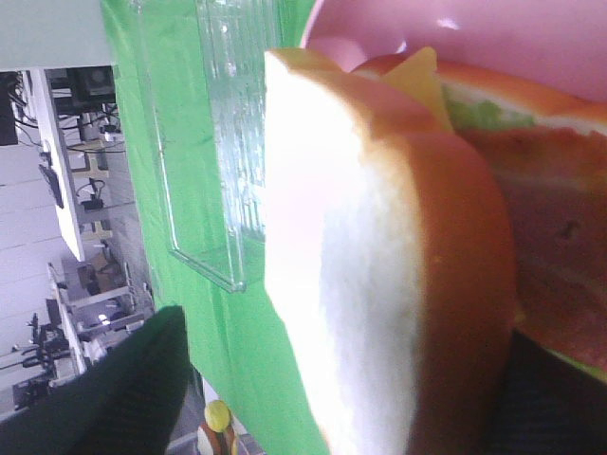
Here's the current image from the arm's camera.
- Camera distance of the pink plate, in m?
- 0.142 metres
